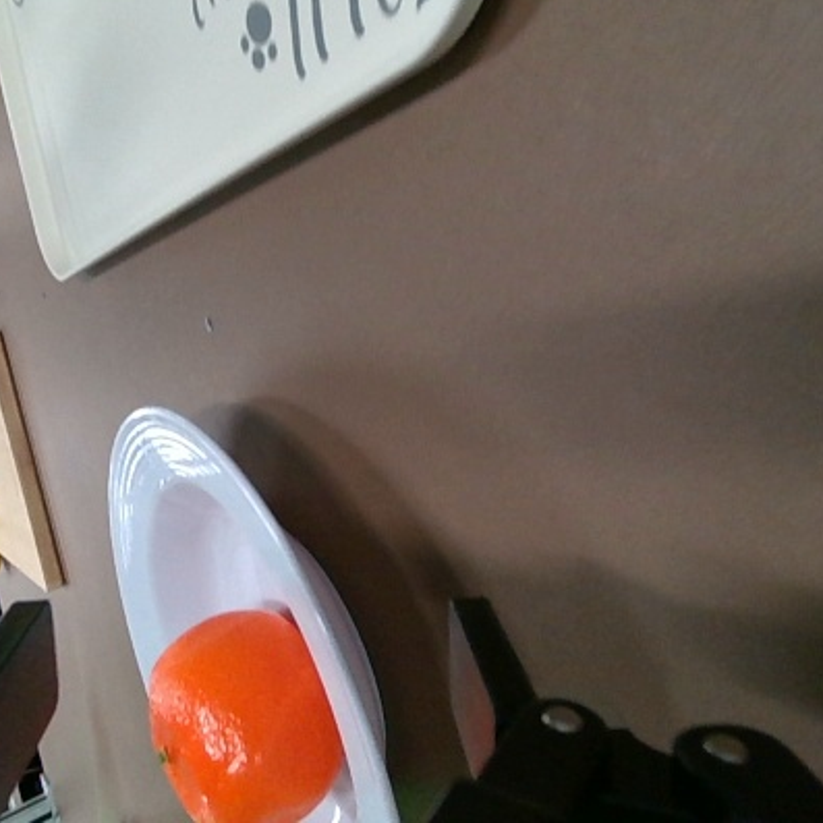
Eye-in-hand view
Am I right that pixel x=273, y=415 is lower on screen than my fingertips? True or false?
False.
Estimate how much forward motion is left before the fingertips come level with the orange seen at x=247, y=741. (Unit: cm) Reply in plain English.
The remaining forward travel before the fingers are even with the orange seen at x=247, y=741 is 8.3 cm.
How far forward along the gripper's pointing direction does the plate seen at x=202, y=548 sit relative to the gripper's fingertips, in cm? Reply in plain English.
Projected onto the approach axis, the distance from the fingertips to the plate seen at x=202, y=548 comes to 17.6 cm.
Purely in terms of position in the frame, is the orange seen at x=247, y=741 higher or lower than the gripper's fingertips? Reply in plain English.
In the frame, the orange seen at x=247, y=741 appears lower than the gripper's fingertips.
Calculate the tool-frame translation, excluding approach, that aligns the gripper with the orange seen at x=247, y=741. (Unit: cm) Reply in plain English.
To center the orange seen at x=247, y=741 on the tool axis, the gripper moves 0.7 cm to the left and 8.3 cm down.
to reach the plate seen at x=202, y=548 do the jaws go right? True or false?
False.
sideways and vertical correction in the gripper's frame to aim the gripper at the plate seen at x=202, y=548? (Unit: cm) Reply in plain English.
The alignment correction needed for the plate seen at x=202, y=548 in gripper coordinates is 3.2 cm to the left and 5.5 cm down.
